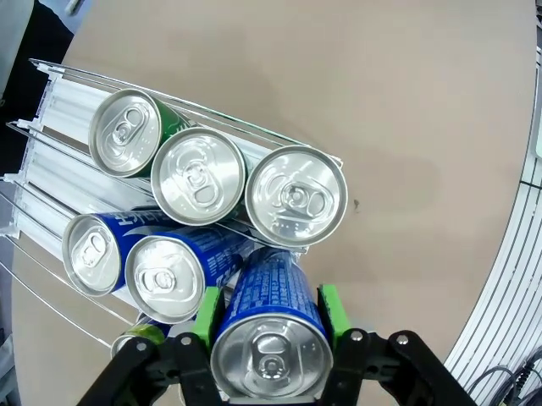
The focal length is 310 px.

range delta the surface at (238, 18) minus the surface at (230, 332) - 18 centimeters.
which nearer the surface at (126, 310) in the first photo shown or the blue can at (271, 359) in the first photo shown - The blue can at (271, 359) in the first photo shown.
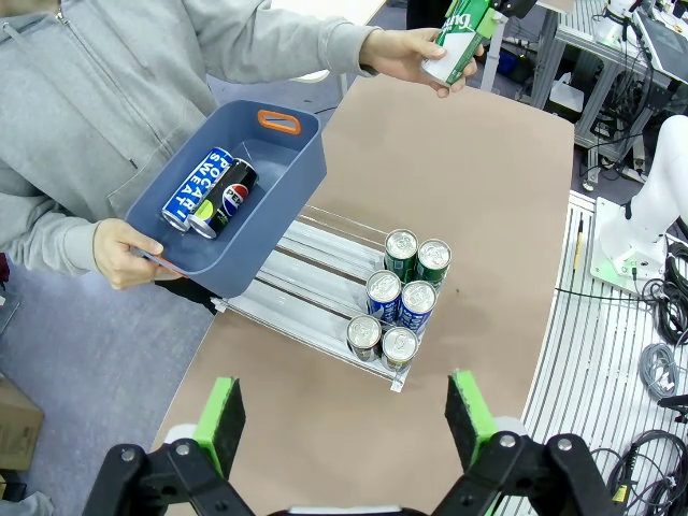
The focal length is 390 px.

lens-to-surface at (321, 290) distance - 72 centimeters.
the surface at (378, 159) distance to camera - 84 centimeters.
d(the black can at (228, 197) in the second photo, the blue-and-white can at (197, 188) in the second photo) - 5 centimeters.
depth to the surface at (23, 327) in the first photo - 34 centimeters.
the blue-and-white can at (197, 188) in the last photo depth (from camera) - 52 centimeters.
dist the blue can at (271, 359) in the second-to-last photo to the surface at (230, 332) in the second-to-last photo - 2 centimeters.
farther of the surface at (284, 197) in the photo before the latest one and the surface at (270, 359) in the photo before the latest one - The surface at (284, 197) in the photo before the latest one.
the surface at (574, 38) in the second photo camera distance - 126 centimeters.
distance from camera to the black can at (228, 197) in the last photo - 52 centimeters.
